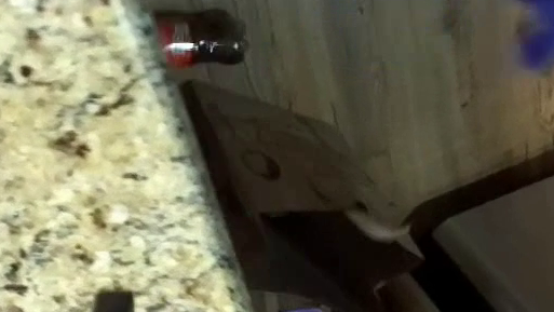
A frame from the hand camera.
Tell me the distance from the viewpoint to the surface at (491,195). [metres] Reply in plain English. That's 1.73 m.
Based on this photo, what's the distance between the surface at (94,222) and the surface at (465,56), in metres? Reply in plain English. About 1.28 m, straight-line.
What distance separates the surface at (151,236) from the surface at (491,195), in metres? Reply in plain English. Just about 1.47 m.
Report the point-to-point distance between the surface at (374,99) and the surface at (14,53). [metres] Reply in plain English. Roughly 1.24 m.
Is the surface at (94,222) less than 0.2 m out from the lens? No.
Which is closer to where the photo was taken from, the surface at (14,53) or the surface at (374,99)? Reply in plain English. I'd say the surface at (14,53).
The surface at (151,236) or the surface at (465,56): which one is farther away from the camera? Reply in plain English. The surface at (465,56) is further away.
